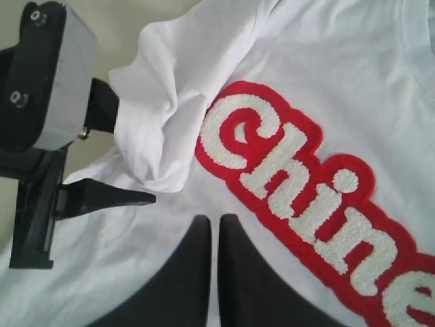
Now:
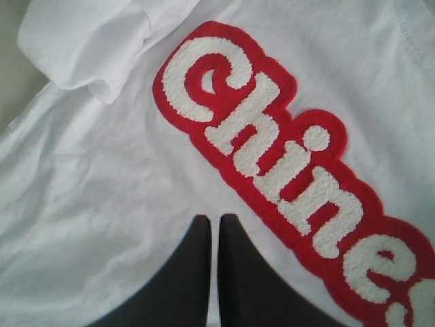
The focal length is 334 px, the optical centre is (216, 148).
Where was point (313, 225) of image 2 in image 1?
[350, 264]
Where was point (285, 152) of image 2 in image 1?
[317, 194]
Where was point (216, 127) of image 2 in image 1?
[250, 173]
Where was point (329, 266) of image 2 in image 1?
[369, 303]
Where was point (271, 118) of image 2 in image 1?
[301, 163]
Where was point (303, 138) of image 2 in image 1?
[333, 181]
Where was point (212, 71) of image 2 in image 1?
[243, 123]
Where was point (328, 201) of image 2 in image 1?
[362, 241]
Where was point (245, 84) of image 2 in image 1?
[274, 134]
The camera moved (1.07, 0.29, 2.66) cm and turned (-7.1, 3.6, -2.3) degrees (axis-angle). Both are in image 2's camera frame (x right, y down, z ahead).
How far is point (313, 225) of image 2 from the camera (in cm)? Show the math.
Match in image 1: (350, 264)
Lens distortion: small
Corrected for the turn = (350, 264) rotated by (7.1, -3.6, 2.3) degrees = (318, 222)
Shift in x = 318 - 313 = 5 px, too small to triangulate
Depth by eye: about 22.8 cm
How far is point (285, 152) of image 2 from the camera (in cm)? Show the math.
Match in image 1: (317, 194)
Lens distortion: small
Corrected for the turn = (317, 194) rotated by (7.1, -3.6, 2.3) degrees = (293, 155)
Shift in x = 293 - 285 = 8 px, too small to triangulate
Depth by eye: about 23.9 cm
